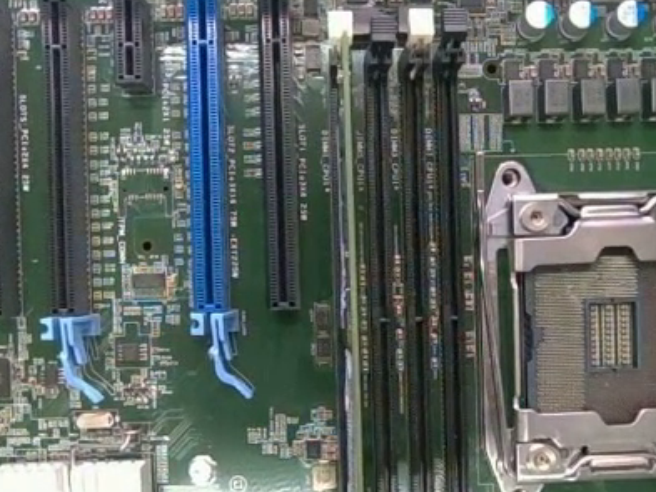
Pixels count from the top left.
1. How far away from the viewer does the CPU socket located at x=616, y=332 sit?
19.0 centimeters
2. Please tell me the depth of pixel x=479, y=451 as seen from the camera.
18.9 centimeters
3. Depth reading at pixel x=282, y=299?
18.9 centimeters
4. Tell me the distance between the CPU socket located at x=616, y=332 and pixel x=575, y=457.
3.8 centimeters
5. Along the viewing direction, how far away is the ram located at x=343, y=272?
17.9 centimeters
6. Distance of pixel x=408, y=387 from the lens?
18.9 centimeters
7. Determine the distance from the ram located at x=343, y=272 to pixel x=479, y=451.
6.8 centimeters
8. Say the depth of pixel x=192, y=432.
19.0 centimeters
